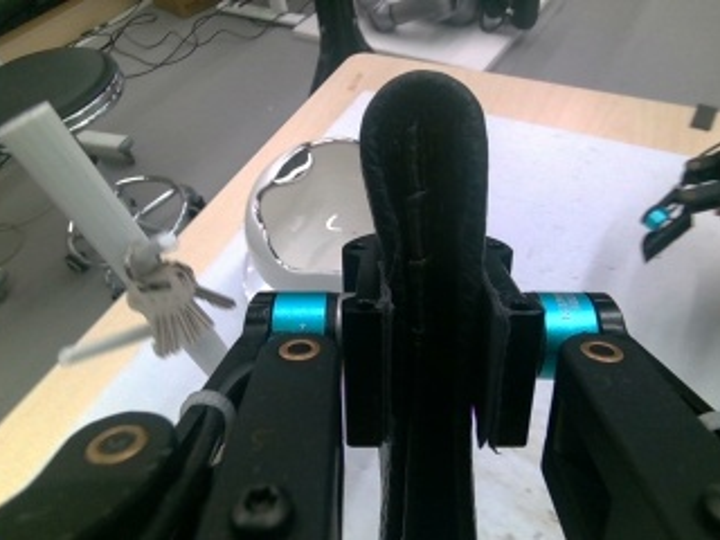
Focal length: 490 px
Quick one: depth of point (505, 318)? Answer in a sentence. The camera is separated from point (505, 318) by 8.1 centimetres.
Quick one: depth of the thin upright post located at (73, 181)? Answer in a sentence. The camera is separated from the thin upright post located at (73, 181) by 18.9 centimetres.
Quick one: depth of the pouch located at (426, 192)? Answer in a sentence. The camera is separated from the pouch located at (426, 192) by 8.5 centimetres.
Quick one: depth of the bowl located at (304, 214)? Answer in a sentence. The camera is separated from the bowl located at (304, 214) by 41.1 centimetres.
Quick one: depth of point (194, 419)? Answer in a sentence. The camera is separated from point (194, 419) by 6.9 centimetres.
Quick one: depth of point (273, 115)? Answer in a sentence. The camera is separated from point (273, 115) by 173.2 centimetres.
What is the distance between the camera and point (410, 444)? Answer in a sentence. Along the camera's viewing axis, point (410, 444) is 9.2 centimetres out.
